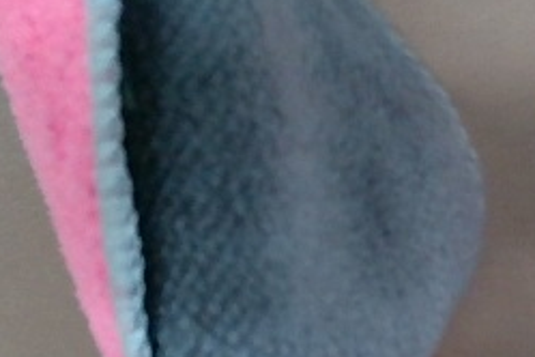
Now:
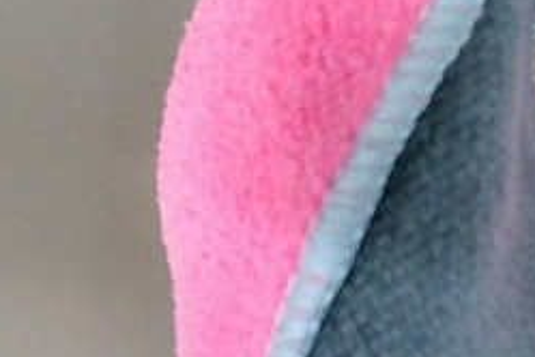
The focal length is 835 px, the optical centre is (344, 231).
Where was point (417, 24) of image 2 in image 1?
moved
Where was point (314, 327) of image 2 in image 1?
moved
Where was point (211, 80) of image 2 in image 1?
moved
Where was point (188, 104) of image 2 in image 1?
moved
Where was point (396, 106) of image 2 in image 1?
moved
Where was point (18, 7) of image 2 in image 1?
out of view
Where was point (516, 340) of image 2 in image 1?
moved
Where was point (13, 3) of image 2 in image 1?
out of view
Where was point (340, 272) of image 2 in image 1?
moved
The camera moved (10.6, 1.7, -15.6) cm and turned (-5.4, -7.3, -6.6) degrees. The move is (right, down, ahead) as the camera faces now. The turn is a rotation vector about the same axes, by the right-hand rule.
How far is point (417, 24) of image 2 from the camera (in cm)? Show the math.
Match in image 1: it moved, so can't triangulate
Estimated depth ≈ 9.3 cm
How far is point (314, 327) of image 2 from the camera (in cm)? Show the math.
Match in image 1: it moved, so can't triangulate
Estimated depth ≈ 10.3 cm
